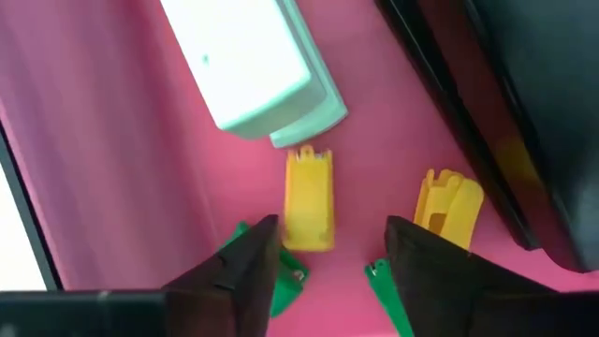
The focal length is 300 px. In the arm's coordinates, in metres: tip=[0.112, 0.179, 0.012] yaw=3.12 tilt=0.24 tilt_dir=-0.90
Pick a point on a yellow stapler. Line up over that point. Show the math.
Yellow stapler: pixel (452, 196)
Where the gripper would land: (330, 223)
Offset right in the image: about 0.043 m
Offset up in the image: about 0.011 m
Image right, in the arm's axes = (cos(yaw), sin(yaw)) = (cos(3.12), sin(3.12)) = (-1.000, 0.022)
Image up, in the arm's axes = (-sin(yaw), cos(yaw)) = (-0.022, -1.000)
Move = offset right * image right + offset up * image up = 0.043 * (-1.000, 0.022) + 0.011 * (-0.022, -1.000) = (-0.043, -0.010) m
Goal = tip + move = (0.112, 0.179) + (-0.043, -0.010) = (0.069, 0.169) m
Distance to move = sqrt((-0.043)^2 + (-0.010)^2) = 0.044 m
Lined up already (within 0.02 m)? 0.044 >= 0.02, so no
